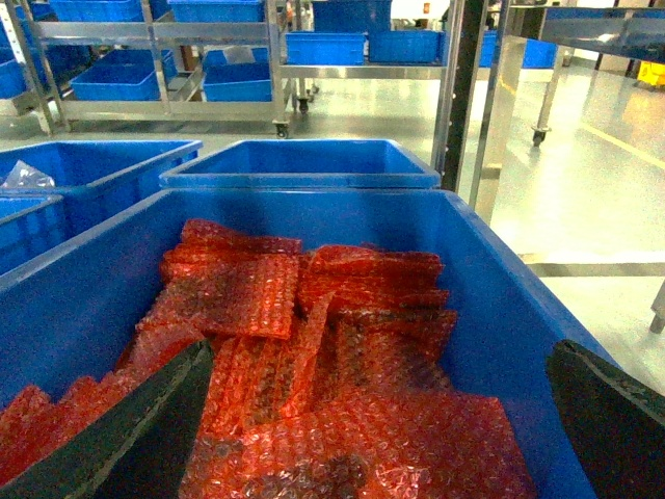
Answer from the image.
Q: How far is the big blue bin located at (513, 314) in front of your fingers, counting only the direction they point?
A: About 140mm.
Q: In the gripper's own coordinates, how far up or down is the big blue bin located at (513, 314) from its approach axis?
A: Down by 95mm.
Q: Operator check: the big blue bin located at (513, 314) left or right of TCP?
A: Right.
